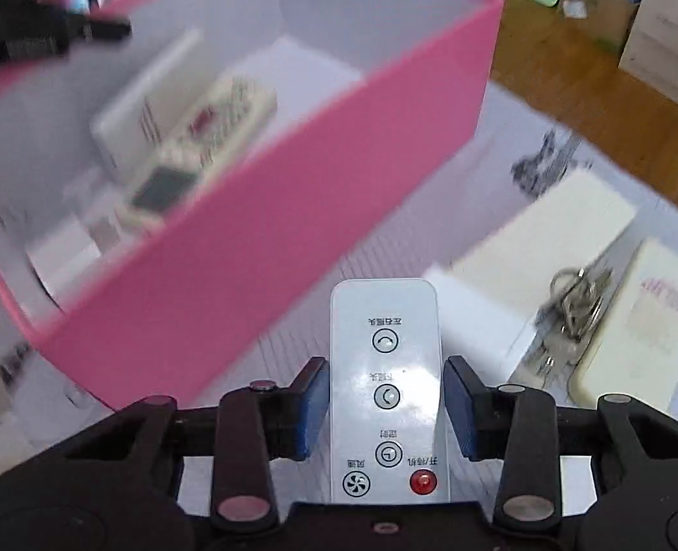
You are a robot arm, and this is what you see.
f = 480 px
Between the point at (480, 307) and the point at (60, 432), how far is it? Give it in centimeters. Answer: about 22.2 cm
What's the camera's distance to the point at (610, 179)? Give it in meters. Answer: about 0.298 m
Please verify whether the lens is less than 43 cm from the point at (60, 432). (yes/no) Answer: yes
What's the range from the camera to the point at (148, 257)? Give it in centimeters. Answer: about 15.5 cm
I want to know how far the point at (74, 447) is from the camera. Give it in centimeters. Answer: about 7.3 cm
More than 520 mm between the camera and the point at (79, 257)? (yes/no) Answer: no
